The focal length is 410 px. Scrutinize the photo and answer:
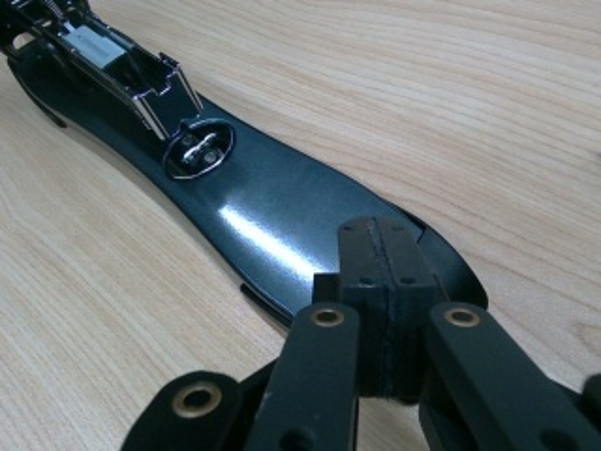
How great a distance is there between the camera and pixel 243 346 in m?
0.127

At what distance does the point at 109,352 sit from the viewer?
136 millimetres

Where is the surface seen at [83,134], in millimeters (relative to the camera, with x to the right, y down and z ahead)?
(-99, -42, 195)

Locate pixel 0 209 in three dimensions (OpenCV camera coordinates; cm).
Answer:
(-12.4, -0.7, 18.1)

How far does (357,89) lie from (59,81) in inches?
5.11

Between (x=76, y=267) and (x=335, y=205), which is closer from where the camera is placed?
(x=335, y=205)

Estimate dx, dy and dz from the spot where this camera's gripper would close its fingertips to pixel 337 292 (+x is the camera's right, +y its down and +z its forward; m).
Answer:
(-0.011, 0.007, -0.030)

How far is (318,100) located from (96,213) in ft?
0.330

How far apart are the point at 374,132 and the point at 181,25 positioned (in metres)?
0.135

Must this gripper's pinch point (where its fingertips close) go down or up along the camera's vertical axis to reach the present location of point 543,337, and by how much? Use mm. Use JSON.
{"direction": "down", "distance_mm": 25}

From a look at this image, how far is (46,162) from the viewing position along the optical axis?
0.191 meters

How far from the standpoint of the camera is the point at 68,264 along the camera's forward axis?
6.23 inches

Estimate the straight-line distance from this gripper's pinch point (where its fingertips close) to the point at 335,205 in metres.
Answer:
0.023

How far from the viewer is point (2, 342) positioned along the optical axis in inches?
5.79

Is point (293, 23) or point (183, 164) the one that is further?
point (293, 23)

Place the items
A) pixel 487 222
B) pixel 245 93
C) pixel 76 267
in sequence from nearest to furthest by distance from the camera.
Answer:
pixel 487 222 → pixel 76 267 → pixel 245 93

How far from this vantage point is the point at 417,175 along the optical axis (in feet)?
0.473

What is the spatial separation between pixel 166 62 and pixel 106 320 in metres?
0.087

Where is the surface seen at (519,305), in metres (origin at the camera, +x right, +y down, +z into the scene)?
(0.064, 0.023, 0.114)

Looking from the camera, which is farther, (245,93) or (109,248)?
(245,93)

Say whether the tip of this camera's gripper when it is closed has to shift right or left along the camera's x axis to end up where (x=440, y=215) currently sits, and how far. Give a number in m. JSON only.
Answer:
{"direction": "right", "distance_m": 0.029}

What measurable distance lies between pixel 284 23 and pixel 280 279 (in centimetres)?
14.6

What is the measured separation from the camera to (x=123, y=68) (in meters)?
0.140

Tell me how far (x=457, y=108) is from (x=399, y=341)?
0.378 feet

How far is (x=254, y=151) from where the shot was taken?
0.147 meters

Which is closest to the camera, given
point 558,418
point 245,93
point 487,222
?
point 558,418

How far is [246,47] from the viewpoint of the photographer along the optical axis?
0.669 feet
